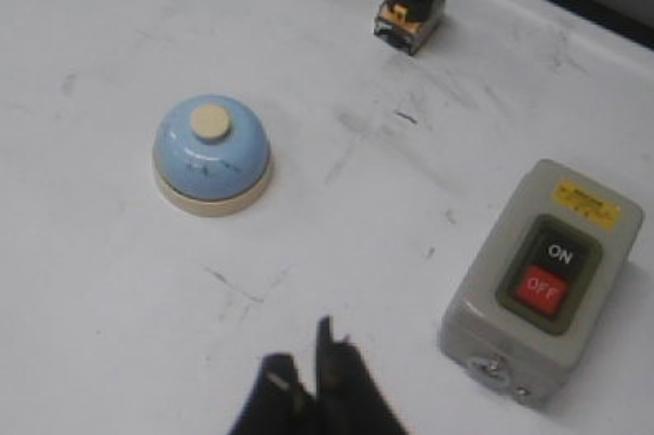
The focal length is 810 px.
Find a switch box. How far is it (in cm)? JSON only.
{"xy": [521, 317], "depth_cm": 34.4}
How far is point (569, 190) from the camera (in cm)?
37.9
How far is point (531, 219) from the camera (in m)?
0.369
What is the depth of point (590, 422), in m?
0.376
